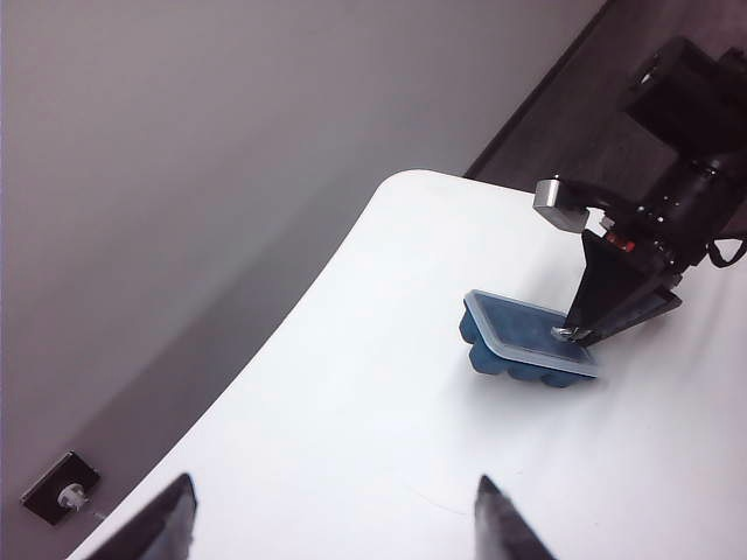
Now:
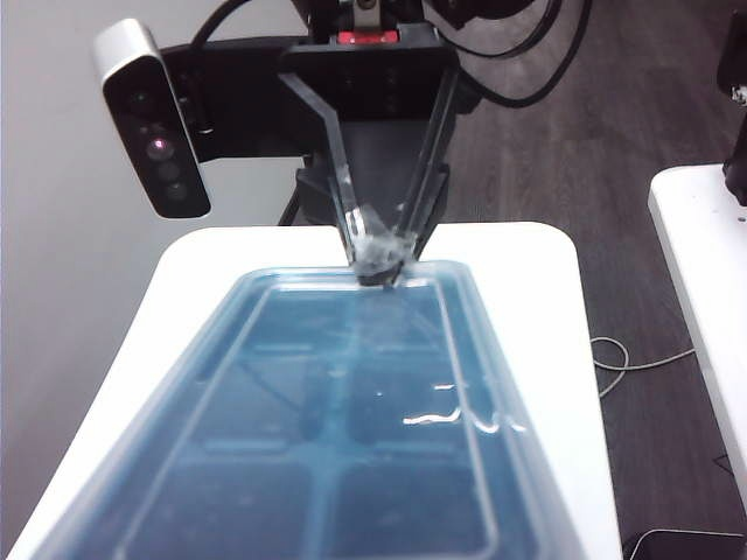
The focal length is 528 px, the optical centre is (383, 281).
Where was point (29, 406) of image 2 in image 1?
[244, 281]
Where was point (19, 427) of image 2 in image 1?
[232, 295]
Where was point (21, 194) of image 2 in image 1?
[290, 102]
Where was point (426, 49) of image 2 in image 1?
moved
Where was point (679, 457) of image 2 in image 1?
out of view
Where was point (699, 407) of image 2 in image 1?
out of view
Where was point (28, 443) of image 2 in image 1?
[234, 311]
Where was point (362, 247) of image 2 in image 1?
moved
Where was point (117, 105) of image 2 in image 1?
moved
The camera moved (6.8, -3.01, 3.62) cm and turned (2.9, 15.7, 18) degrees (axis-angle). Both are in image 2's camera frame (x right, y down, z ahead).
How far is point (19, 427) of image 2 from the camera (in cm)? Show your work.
Match in image 1: (232, 295)
Lens distortion: small
Without the rotation = (232, 295) rotated by (-2.9, -15.7, -18) degrees = (77, 402)
Disparity in x = 77 - 19 = 58 px
Pixels from centre = 77 - 383 = -306 px
Depth = (focal length * move right - pixels from centre * move ahead) / disparity = (528 * 6.8 - (-306) * 3.62) / 58 = (3590.4 - (-1107.72)) / 58 = 4698.12 / 58 = 81.0 cm
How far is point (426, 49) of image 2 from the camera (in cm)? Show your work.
Match in image 1: it moved, so can't triangulate
Estimated depth: about 16.9 cm
